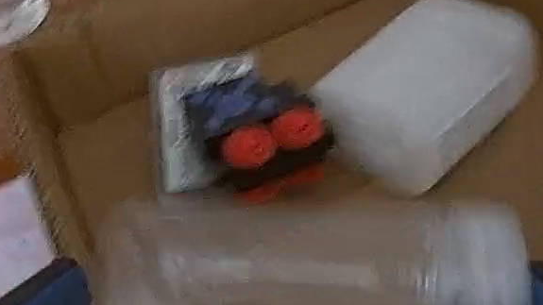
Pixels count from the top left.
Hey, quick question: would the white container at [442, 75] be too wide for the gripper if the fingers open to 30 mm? yep
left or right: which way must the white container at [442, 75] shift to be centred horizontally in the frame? left
